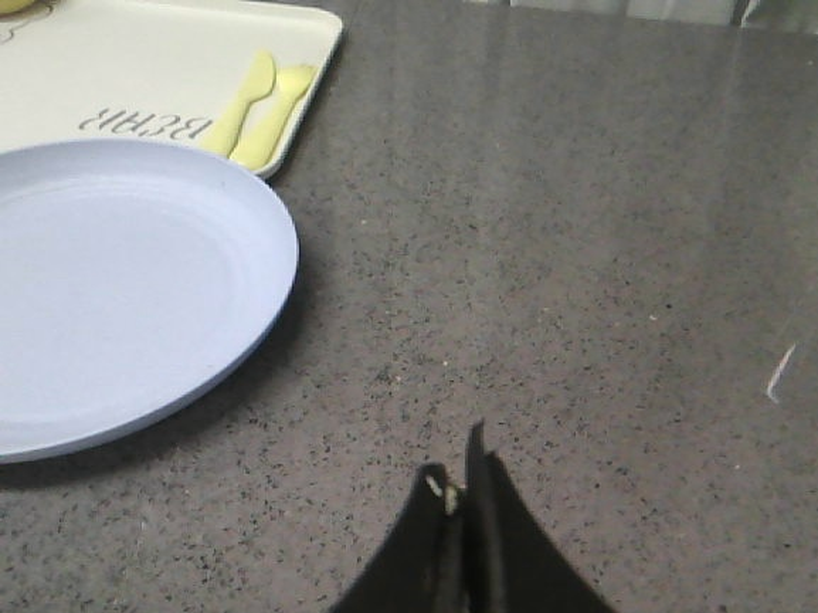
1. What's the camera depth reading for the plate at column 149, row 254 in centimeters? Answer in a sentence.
The photo places the plate at column 149, row 254 at a depth of 39.2 cm.
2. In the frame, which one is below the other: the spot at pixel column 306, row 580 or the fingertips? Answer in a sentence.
In the frame, the spot at pixel column 306, row 580 is below the fingertips.
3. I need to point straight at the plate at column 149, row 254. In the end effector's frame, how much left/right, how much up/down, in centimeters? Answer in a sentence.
The sideways and vertical offset from the gripper's axis to the plate at column 149, row 254 is 17.3 cm to the left and 3.0 cm down.
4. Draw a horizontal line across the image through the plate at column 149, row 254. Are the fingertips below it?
Yes.
